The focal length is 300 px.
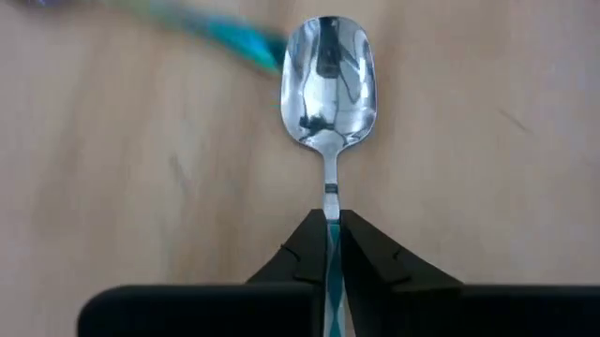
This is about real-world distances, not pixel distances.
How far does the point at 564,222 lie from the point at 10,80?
22.2 centimetres

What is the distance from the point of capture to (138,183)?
112 millimetres

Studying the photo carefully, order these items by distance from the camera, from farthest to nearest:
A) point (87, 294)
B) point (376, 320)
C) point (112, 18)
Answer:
point (112, 18), point (87, 294), point (376, 320)

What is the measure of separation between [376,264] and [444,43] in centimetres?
10.7

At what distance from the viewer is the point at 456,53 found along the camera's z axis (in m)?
0.13

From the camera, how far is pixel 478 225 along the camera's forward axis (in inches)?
4.48

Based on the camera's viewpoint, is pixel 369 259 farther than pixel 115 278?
No

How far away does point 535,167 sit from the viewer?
4.68 inches

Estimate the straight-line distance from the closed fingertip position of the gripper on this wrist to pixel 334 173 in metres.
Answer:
0.02

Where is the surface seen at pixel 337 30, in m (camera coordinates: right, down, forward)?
(0.013, -0.054, 0.117)

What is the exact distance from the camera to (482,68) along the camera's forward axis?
0.13 m

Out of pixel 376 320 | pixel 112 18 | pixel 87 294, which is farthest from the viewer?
pixel 112 18

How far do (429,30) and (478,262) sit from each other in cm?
9.6

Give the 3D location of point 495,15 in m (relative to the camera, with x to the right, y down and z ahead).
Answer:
(0.085, -0.068, 0.132)

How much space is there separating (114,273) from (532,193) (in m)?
0.16

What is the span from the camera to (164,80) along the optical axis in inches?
4.74

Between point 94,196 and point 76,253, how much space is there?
21 mm

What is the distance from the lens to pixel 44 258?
10.6 cm

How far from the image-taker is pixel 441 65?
0.13 meters

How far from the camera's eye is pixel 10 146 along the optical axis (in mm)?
113

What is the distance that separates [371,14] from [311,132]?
0.06 m

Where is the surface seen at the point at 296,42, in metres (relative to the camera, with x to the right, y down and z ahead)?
(-0.002, -0.050, 0.119)

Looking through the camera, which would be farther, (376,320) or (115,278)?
(115,278)

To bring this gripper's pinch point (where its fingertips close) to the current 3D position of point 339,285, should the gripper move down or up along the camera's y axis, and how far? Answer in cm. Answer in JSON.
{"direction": "down", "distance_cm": 2.0}

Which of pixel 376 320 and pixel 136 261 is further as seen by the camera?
pixel 136 261

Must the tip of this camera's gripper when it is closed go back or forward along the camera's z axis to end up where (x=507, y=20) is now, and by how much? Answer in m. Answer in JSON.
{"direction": "forward", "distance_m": 0.022}

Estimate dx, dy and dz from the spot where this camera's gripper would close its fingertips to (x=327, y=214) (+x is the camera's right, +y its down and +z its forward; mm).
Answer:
(-2, -2, 0)
